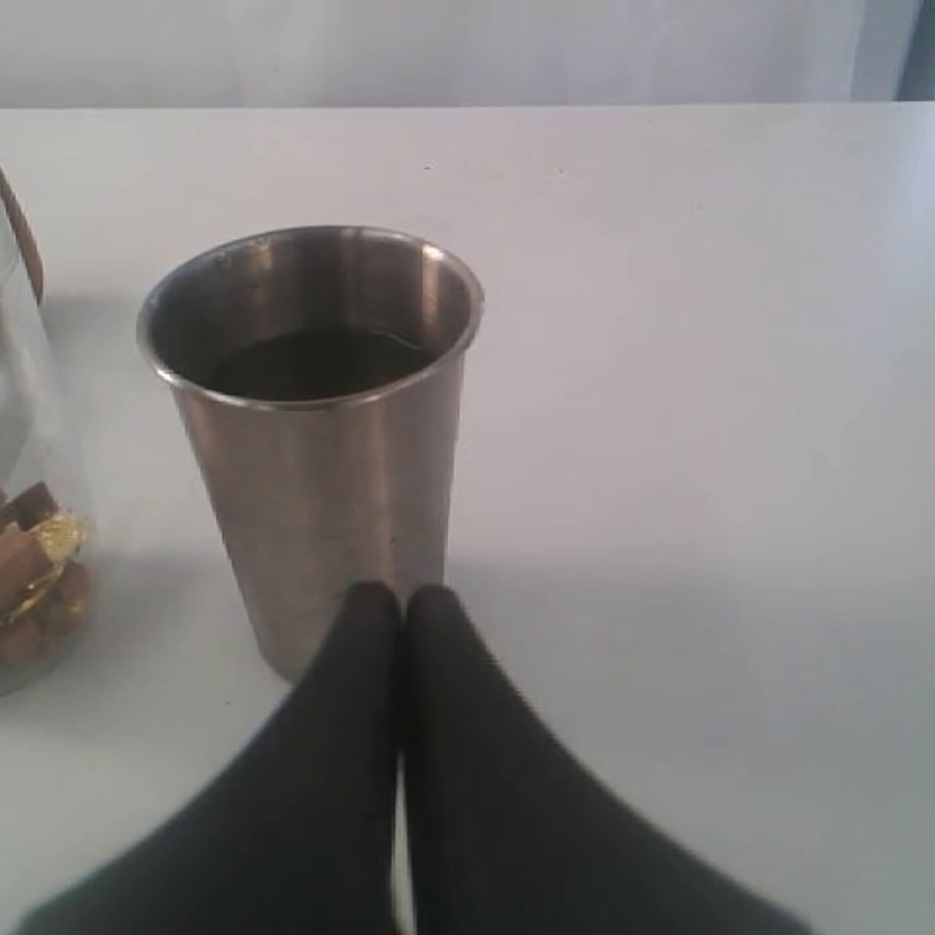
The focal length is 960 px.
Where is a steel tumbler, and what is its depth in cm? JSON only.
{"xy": [316, 427], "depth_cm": 21.6}
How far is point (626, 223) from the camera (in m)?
0.541
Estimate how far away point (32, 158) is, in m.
0.663
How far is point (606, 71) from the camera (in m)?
0.703
